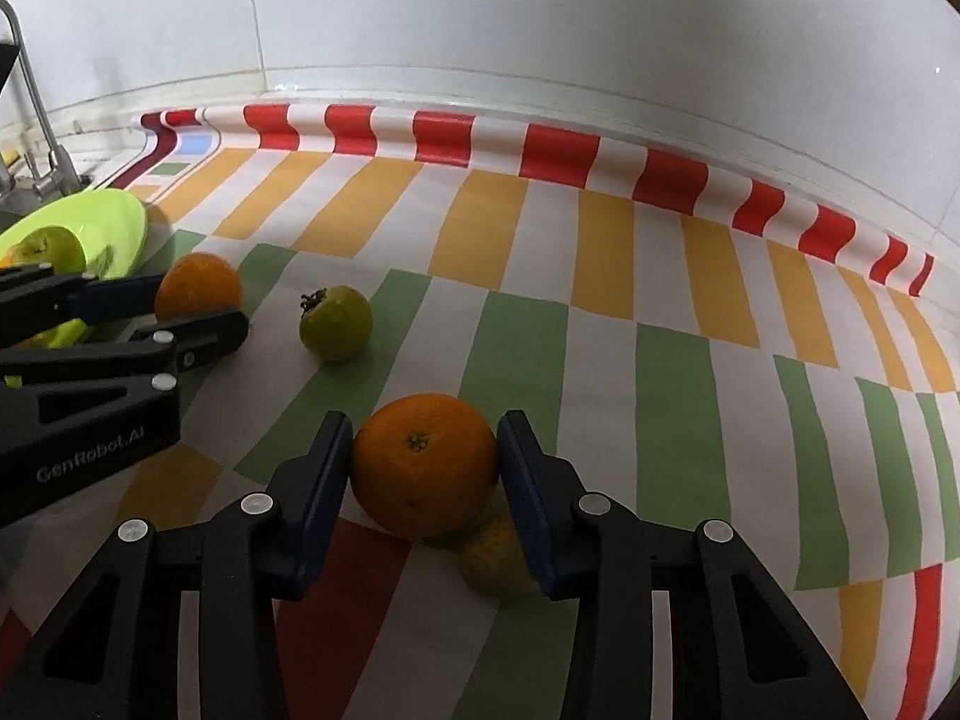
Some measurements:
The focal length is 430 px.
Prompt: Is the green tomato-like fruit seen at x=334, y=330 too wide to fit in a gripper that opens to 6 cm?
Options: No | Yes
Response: No

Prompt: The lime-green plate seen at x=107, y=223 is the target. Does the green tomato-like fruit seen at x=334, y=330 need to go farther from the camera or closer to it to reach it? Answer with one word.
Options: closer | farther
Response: farther

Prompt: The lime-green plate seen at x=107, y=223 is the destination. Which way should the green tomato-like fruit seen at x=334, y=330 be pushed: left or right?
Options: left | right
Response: left

